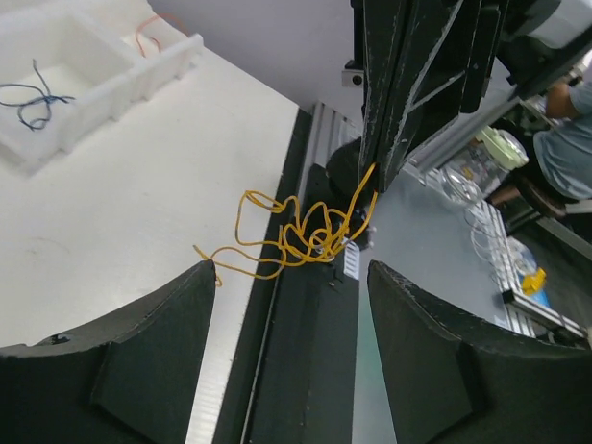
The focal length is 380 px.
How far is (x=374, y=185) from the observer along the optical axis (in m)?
0.16

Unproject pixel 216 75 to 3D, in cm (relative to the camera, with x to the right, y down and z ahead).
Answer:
(-14.4, -26.6, 68.4)

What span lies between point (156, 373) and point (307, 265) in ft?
1.53

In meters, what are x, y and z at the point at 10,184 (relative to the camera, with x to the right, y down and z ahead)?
(-0.303, -0.040, 0.394)

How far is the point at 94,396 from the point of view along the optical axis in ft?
0.20

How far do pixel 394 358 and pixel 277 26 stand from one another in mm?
738

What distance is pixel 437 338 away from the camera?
7.8cm

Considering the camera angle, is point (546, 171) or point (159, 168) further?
point (546, 171)

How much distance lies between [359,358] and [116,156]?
0.42 meters

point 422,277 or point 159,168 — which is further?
point 422,277

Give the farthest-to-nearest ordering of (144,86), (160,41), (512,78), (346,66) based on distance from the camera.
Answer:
(160,41)
(144,86)
(512,78)
(346,66)

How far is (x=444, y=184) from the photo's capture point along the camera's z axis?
907 mm

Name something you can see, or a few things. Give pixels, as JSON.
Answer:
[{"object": "blue strand", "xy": [28, 96]}, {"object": "reddish strand", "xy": [137, 37]}, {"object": "orange cable", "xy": [302, 234]}]

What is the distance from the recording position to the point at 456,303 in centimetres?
70.2

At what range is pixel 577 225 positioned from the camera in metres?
3.19

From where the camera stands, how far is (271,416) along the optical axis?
1.341ft

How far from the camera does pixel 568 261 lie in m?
3.41

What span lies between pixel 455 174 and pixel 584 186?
1.22 m
